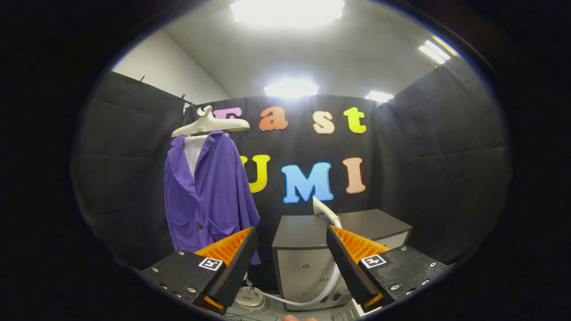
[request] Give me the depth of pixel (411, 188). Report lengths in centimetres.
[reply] 77.8 centimetres
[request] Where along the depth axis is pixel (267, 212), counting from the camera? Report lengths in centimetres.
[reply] 96.4 centimetres
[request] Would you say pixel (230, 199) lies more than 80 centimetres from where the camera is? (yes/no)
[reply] No
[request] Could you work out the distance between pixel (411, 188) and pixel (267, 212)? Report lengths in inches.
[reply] 42.3 inches
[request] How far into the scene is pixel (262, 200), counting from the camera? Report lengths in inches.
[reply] 38.5 inches
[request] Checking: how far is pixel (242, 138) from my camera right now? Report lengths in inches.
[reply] 41.0 inches
